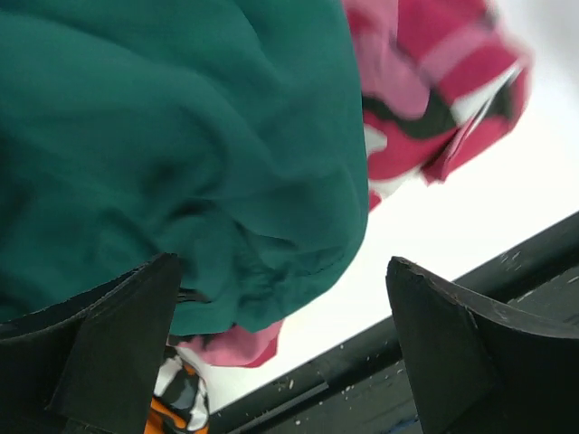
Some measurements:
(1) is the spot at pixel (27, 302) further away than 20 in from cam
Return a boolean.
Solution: false
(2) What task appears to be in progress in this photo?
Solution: Handling or sorting cloth items
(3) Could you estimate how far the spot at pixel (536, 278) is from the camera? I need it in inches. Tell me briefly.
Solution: Depth: 11.6 in.
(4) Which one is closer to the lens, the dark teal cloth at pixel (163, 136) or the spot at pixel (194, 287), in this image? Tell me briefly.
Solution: The dark teal cloth at pixel (163, 136) is the nearer one.
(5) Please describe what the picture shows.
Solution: Two dark gripper fingers are positioned over a dark teal cloth, with pink, white and black patterned fabric and a striped orange, black and white item on a white surface.
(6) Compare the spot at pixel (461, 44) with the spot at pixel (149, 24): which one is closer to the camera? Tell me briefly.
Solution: It's the spot at pixel (149, 24).
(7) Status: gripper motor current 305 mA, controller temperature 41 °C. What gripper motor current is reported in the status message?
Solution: 305 mA
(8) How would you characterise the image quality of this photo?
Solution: Somewhat blurry, with soft focus
